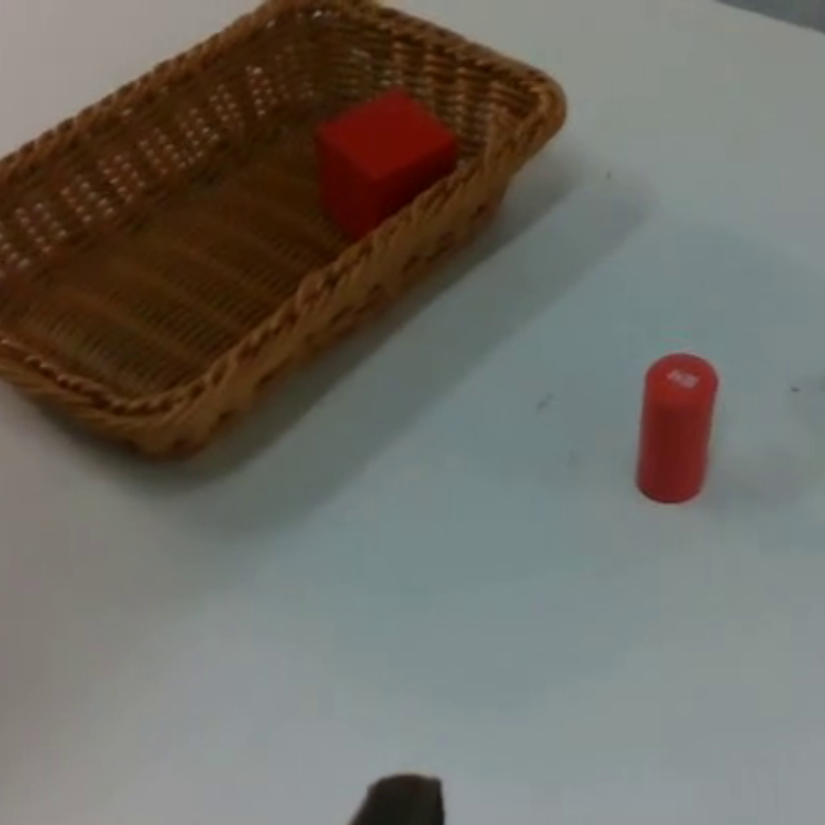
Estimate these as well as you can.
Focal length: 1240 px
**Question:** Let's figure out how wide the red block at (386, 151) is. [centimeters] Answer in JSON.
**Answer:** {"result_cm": 6.8}

